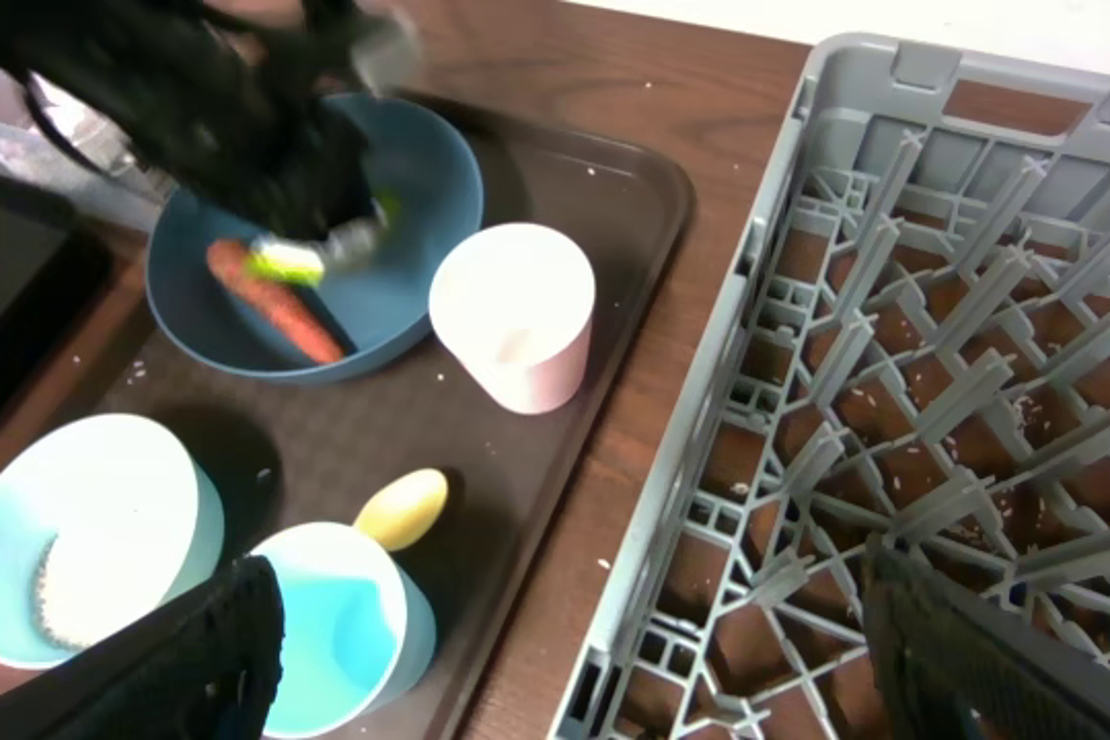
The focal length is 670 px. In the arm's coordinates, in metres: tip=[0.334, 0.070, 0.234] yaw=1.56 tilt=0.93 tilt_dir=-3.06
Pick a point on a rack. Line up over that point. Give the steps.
Rack: at (977, 309)
Going straight down, the gripper lands at: (610, 678)
Gap right in the image: about 0.179 m
Gap up in the image: about 0.164 m
Image right, in the arm's axes = (cos(yaw), sin(yaw)) = (cos(1.56), sin(1.56)) = (0.011, 1.000)
Image up, in the arm's axes = (-sin(yaw), cos(yaw)) = (-1.000, 0.011)
Move = gap right * image right + gap up * image up = 0.179 * (0.011, 1.000) + 0.164 * (-1.000, 0.011) = (-0.162, 0.181) m
Goal = tip + move = (0.334, 0.070) + (-0.162, 0.181) = (0.172, 0.251) m
Length of the move = sqrt((-0.162)^2 + 0.181^2) = 0.243 m
Lined up to begin with (within 0.02 m)? 0.243 >= 0.02, so no
